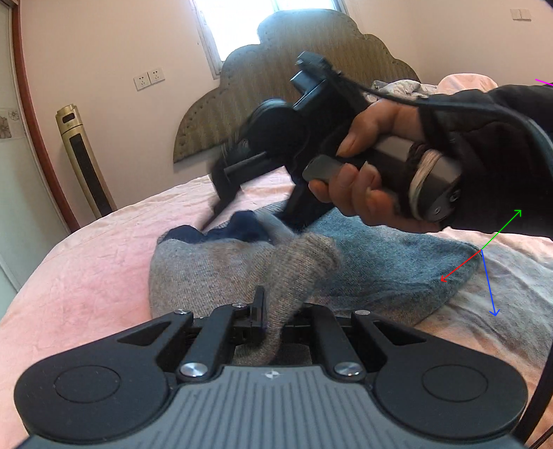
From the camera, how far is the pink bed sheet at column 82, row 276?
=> 367 millimetres
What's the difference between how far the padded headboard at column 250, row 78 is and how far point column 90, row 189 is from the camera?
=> 316 millimetres
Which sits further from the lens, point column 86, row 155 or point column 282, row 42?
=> Point column 282, row 42
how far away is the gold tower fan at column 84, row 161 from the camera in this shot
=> 1013 millimetres
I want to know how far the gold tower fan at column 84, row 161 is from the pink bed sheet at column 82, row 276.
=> 971 millimetres
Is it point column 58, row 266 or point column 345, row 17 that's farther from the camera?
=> Point column 345, row 17
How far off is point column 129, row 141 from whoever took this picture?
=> 1252 millimetres
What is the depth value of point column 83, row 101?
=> 1064 millimetres
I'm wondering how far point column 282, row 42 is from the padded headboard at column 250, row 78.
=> 330 millimetres
